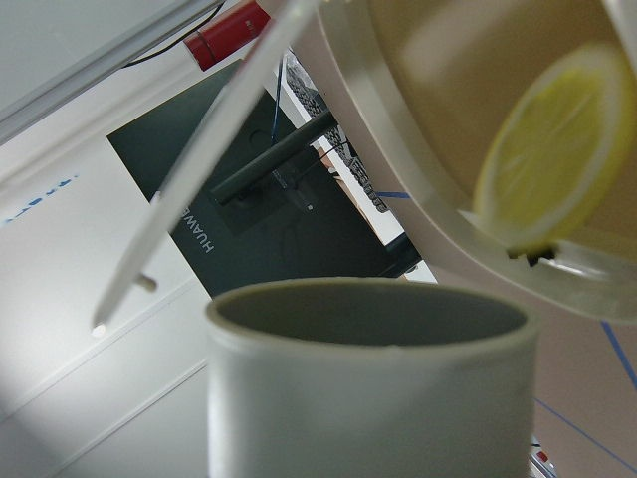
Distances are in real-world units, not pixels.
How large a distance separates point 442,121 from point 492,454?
137 millimetres

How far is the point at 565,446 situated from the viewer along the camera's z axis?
76.2 centimetres

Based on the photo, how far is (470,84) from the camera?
0.612ft

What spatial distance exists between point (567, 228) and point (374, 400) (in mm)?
100

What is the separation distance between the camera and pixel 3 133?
26.15 inches

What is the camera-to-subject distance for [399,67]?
0.612 ft

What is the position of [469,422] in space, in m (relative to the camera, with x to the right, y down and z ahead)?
(0.029, 0.035, 0.088)

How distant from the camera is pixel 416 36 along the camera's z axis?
0.182 meters

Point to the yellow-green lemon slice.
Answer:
[553, 149]

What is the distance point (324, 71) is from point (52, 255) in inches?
92.58

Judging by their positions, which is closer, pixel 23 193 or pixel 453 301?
pixel 453 301

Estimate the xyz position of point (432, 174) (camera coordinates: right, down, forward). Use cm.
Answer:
(4.7, -2.6, 19.3)

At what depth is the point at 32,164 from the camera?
2.115 m

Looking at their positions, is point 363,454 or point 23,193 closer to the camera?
point 363,454

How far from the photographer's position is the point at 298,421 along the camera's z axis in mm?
87

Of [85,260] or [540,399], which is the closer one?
[540,399]

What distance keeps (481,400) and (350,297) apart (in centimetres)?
6.9

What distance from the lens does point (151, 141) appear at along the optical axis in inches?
36.06
